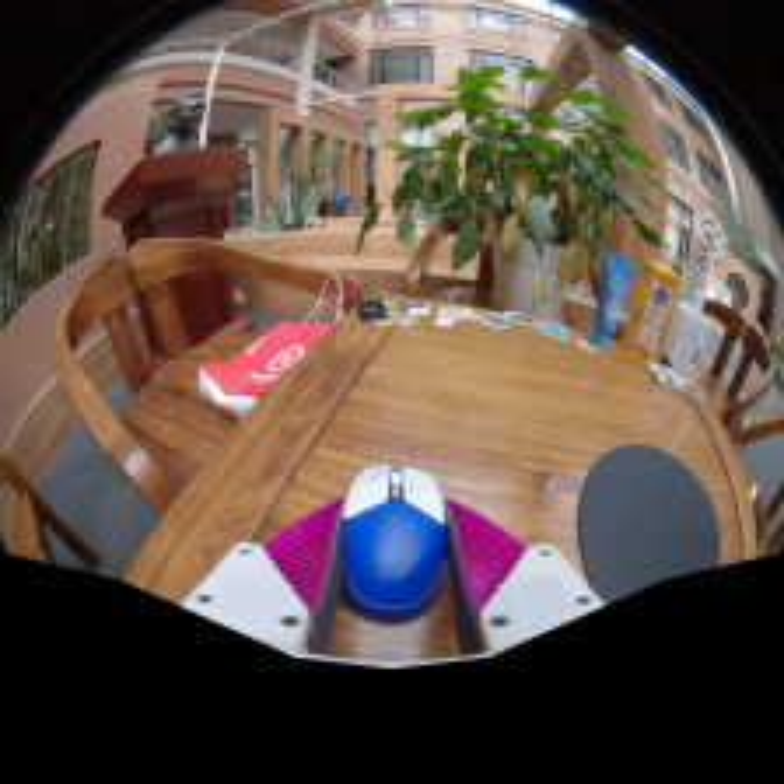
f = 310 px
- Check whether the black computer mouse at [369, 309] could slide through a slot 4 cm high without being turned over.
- yes
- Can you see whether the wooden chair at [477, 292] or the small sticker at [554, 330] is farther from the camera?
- the wooden chair
